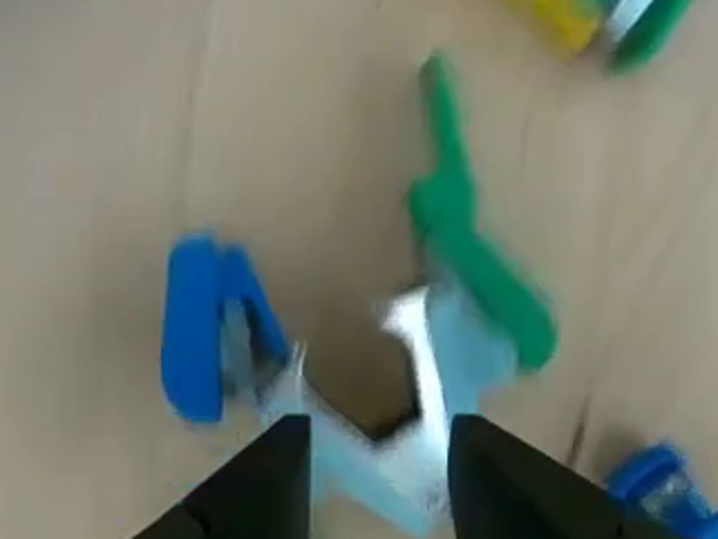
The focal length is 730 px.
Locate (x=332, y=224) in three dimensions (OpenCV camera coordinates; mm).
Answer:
(-6, -9, 157)

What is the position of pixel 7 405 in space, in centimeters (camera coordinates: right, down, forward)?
(-7.5, 2.9, 14.9)

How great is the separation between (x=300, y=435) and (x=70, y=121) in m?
0.092

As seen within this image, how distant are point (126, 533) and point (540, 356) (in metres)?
0.098

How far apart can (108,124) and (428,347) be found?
0.263 ft

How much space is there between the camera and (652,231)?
167 millimetres

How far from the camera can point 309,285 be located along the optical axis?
0.514 ft

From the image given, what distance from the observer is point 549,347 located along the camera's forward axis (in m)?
0.154

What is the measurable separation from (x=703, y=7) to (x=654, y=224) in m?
0.048

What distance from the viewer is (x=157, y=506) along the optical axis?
6.06 inches

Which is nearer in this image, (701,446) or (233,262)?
(233,262)

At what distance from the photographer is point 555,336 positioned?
155mm

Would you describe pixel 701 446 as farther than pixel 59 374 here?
Yes

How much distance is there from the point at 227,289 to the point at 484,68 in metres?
0.072

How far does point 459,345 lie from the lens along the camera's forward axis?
0.148 m

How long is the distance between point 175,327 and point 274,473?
0.071 m

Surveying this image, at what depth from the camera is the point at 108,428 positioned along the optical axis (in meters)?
0.152

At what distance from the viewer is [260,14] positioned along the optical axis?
15.3 centimetres

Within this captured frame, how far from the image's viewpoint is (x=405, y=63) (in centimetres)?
15.7

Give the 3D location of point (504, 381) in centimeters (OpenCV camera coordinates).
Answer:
(3.1, 2.4, 15.5)
